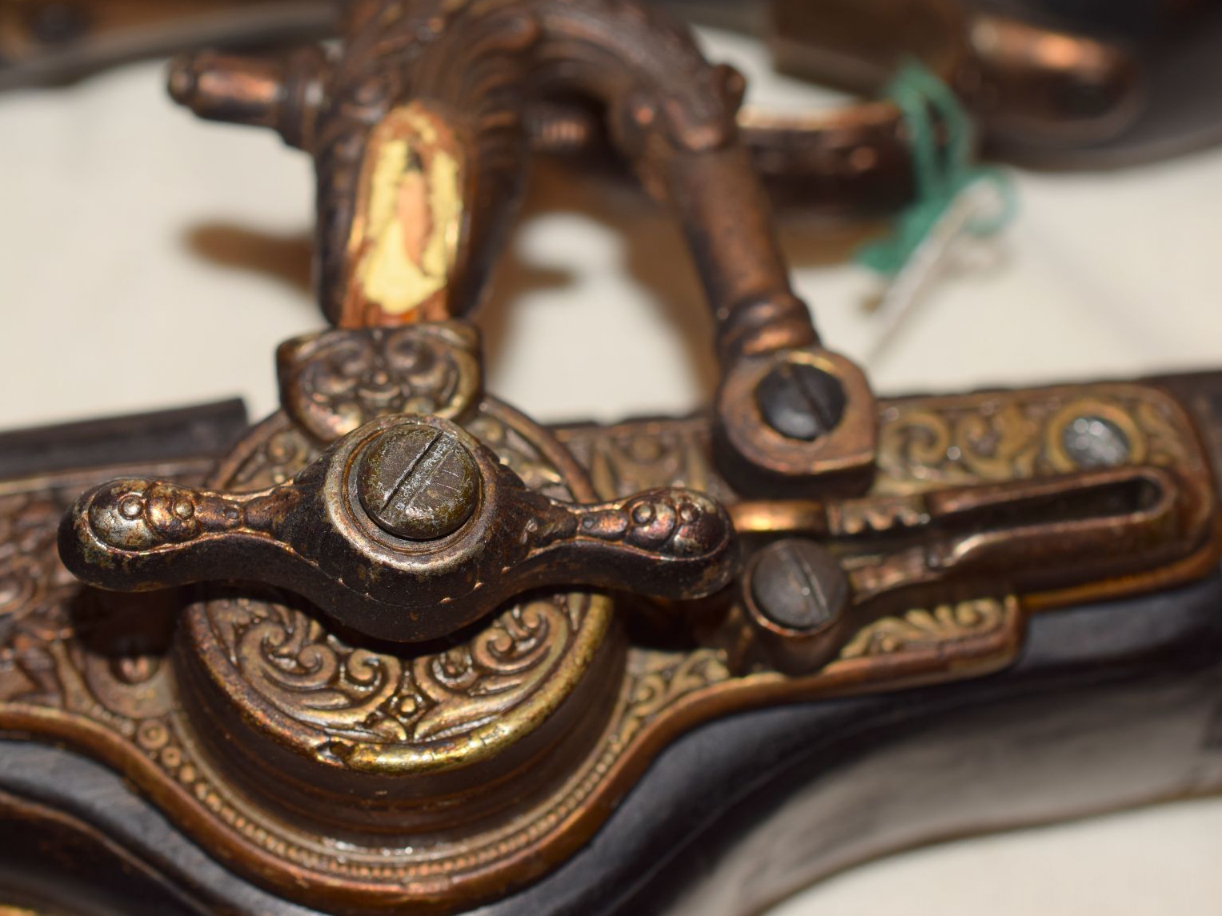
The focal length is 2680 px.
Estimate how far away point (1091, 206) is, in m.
0.308
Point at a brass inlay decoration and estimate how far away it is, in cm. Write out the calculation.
Location: (406, 219)
Opposite edges: (390, 322), (425, 106)
Size in pixels = √((425 − 390)² + (322 − 106)²) = 219 px
Physical size ≈ 1.8 cm
Distance from the camera = focal length × physical size / size in pixels = 2680 × 1.8 / 219 = 22.0 cm
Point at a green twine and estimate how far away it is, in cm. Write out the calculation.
Location: (935, 170)
Opposite edges: (898, 271), (941, 79)
Size in pixels = √((941 − 898)² + (271 − 79)²) = 197 px
Physical size ≈ 2.1 cm
Distance from the camera = focal length × physical size / size in pixels = 2680 × 2.1 / 197 = 28.6 cm
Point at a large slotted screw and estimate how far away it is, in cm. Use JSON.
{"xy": [418, 483], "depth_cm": 19.5}
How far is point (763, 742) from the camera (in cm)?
22.0
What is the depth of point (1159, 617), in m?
0.228
